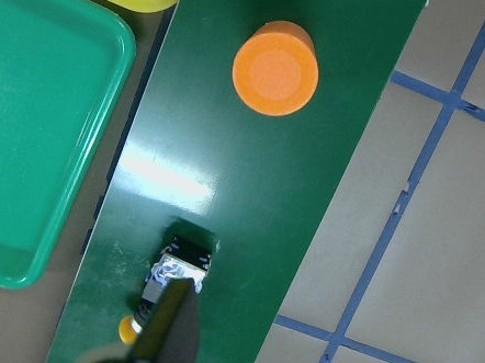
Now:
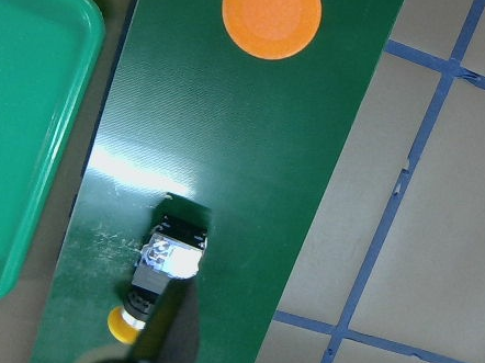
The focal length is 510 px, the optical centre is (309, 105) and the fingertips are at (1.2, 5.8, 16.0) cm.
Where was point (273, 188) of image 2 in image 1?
[273, 219]
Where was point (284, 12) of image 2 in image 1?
[286, 77]
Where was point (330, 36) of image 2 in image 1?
[331, 87]
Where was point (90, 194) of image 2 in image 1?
[109, 214]
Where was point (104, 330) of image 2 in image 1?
[115, 336]
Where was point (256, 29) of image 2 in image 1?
[260, 89]
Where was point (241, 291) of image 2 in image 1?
[240, 308]
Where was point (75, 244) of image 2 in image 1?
[93, 257]
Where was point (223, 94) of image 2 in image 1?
[231, 137]
